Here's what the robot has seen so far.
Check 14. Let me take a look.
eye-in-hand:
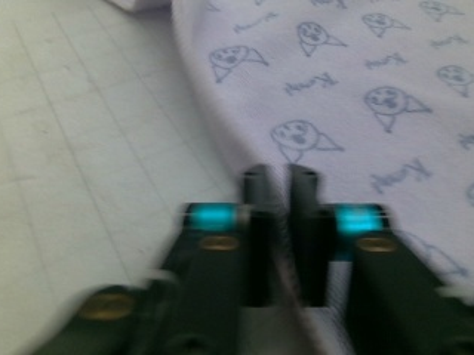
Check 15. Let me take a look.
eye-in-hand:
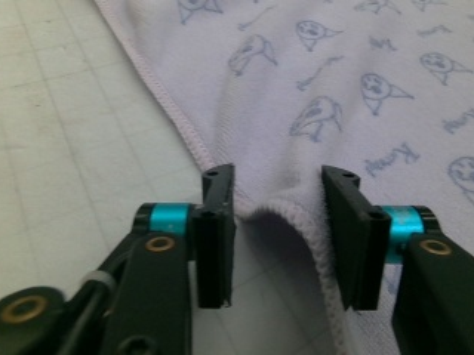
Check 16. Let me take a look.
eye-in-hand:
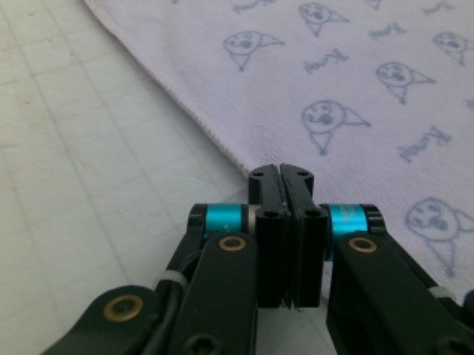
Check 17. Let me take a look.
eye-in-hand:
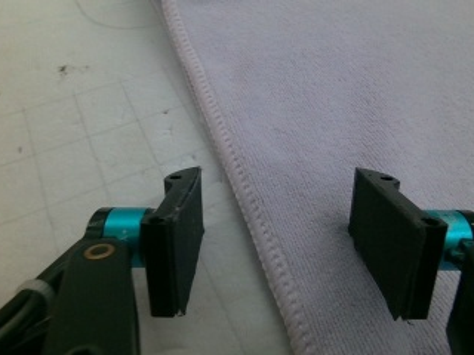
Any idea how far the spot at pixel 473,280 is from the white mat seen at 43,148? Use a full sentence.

Going straight from the spot at pixel 473,280 to the white mat seen at 43,148 covers 5 inches.

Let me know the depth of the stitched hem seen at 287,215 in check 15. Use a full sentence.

Along the camera's viewing axis, the stitched hem seen at 287,215 in check 15 is 3 inches out.

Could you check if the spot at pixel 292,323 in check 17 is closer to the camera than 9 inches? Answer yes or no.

Yes

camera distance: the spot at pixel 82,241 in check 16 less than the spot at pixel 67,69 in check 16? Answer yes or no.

Yes

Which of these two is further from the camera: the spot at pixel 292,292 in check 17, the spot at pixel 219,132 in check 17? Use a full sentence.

Between the spot at pixel 292,292 in check 17 and the spot at pixel 219,132 in check 17, the greater distance from the camera belongs to the spot at pixel 219,132 in check 17.

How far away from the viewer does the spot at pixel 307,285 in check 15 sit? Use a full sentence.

From where the picture was taken, the spot at pixel 307,285 in check 15 is about 4 inches away.

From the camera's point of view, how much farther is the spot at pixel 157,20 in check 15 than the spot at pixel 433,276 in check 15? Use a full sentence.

The camera's distance to the spot at pixel 157,20 in check 15 is greater than its distance to the spot at pixel 433,276 in check 15 by 4 inches.

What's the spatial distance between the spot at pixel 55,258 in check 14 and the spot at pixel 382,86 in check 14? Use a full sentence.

Taking depth into account, the spot at pixel 55,258 in check 14 and the spot at pixel 382,86 in check 14 are 6 inches apart.

